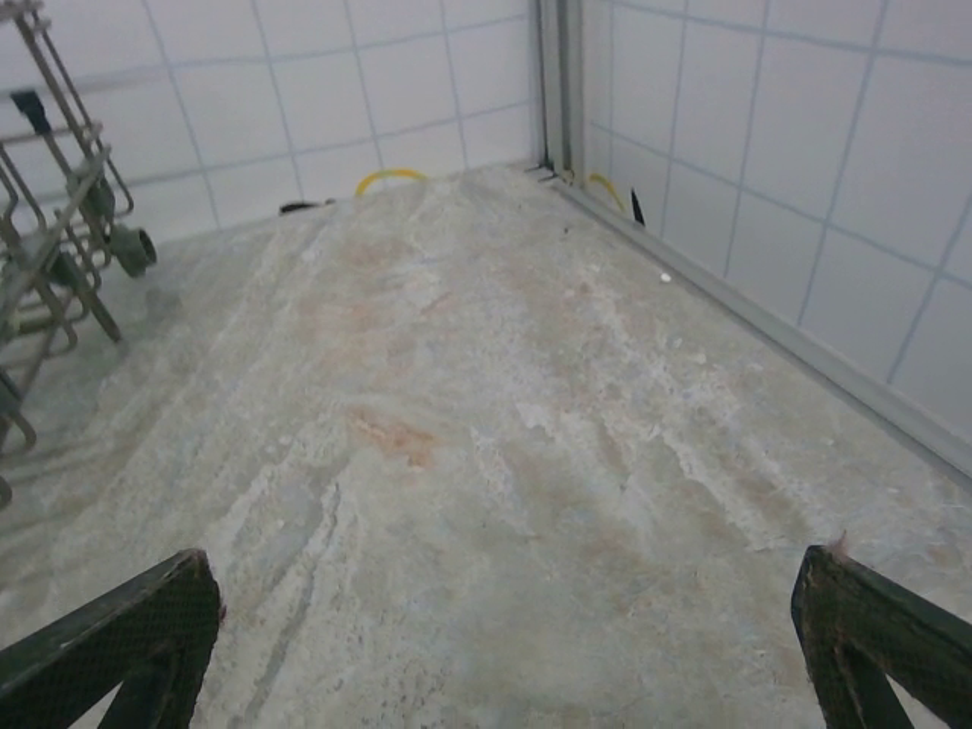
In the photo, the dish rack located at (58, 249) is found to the left of the gripper.
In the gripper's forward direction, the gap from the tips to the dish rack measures 19.4 centimeters.
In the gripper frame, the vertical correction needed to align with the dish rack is 0.2 centimeters up.
